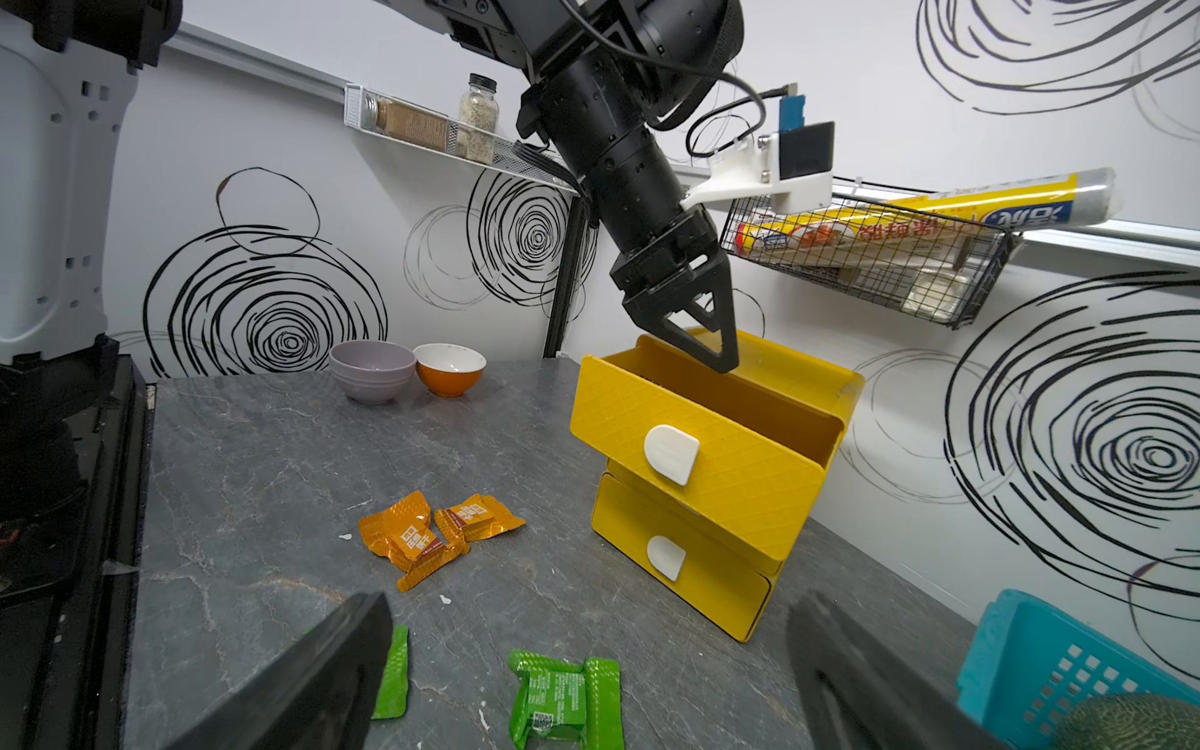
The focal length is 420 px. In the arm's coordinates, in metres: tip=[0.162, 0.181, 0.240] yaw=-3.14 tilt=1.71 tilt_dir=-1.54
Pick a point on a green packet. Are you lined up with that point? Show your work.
Green packet: at (564, 700)
Where the gripper would land if it went straight down: below the picture
Offset right in the picture ≈ 0.022 m
Offset up in the picture ≈ 0.137 m
Picture right, in the arm's axes = (cos(yaw), sin(yaw)) = (cos(-3.14), sin(-3.14)) = (-1.000, -0.002)
Picture up, in the arm's axes = (-sin(yaw), cos(yaw)) = (0.002, -1.000)
Move = offset right * picture right + offset up * picture up = 0.022 * (-1.000, -0.002) + 0.137 * (0.002, -1.000) = (-0.022, -0.137) m
Goal = tip + move = (0.162, 0.181) + (-0.022, -0.137) = (0.140, 0.044) m
Length of the move = sqrt((-0.022)^2 + (-0.137)^2) = 0.139 m
Lined up (within 0.02 m)? 0.139 >= 0.02, so no
